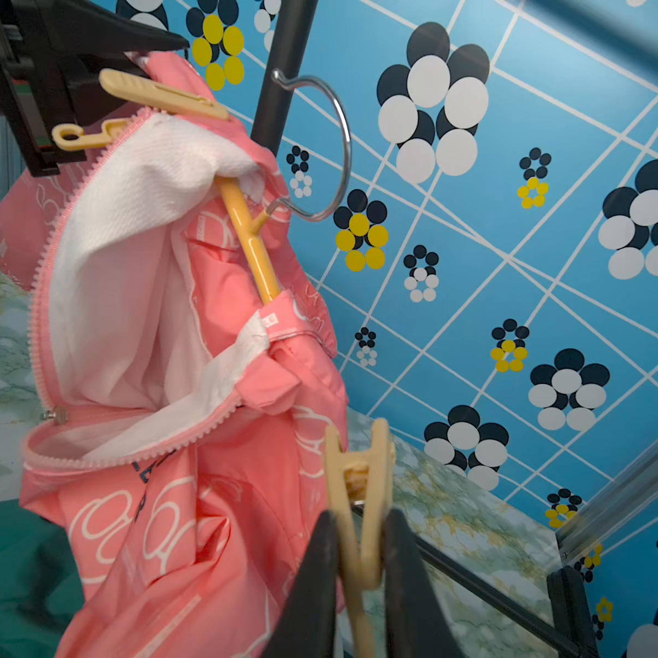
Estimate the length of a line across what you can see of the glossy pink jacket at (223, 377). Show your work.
True span ≈ 15.6 cm
Opposite edges: (40, 400), (333, 364)
Span in the image = √((333 - 40)² + (400 - 364)²) = 295 px
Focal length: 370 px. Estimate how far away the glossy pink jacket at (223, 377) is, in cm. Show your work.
Depth = focal length × true span / span in the image = 370 × 15.6 / 295 = 19.6 cm
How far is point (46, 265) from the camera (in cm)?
16.8
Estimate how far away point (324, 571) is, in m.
0.070
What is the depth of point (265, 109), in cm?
26.4
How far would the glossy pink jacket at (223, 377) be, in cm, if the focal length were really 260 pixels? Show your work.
Depth = focal length × true span / span in the image = 260 × 15.6 / 295 = 13.7 cm
